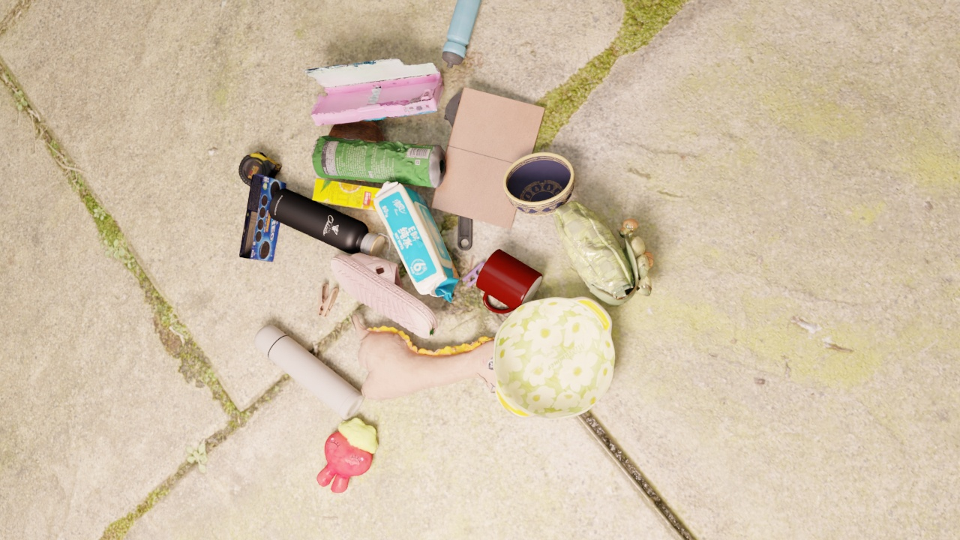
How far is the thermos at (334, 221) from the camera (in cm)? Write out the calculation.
Opposite edges: (271, 199), (385, 250)
Real span across the line of sight: about 21.9 cm
Span in the image = sqrt((385 - 271)^2 + (250 - 199)^2) = 125 px
Focal length: about 690 px
Distance = focal length * real span / span in the image = 690 * 21.9 / 125 = 120.9 cm
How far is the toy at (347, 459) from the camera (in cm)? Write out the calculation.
Opposite edges: (369, 424), (332, 492)
Real span across the line of sight: about 13.4 cm
Span in the image = sqrt((369 - 332)^2 + (492 - 424)^2) = 77 px
Distance = focal length * real span / span in the image = 690 * 13.4 / 77 = 120.1 cm
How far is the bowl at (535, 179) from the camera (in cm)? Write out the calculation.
Opposite edges: (503, 184), (573, 184)
Real span across the line of sight: about 11.3 cm
Span in the image = 573 - 503 = 70 px
Distance = focal length * real span / span in the image = 690 * 11.3 / 70 = 111.4 cm
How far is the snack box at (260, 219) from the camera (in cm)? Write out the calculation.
Opposite edges: (269, 176), (255, 259)
Real span across the line of sight: about 15.1 cm
Span in the image = sqrt((269 - 255)^2 + (259 - 176)^2) = 84 px
Distance = focal length * real span / span in the image = 690 * 15.1 / 84 = 124.0 cm
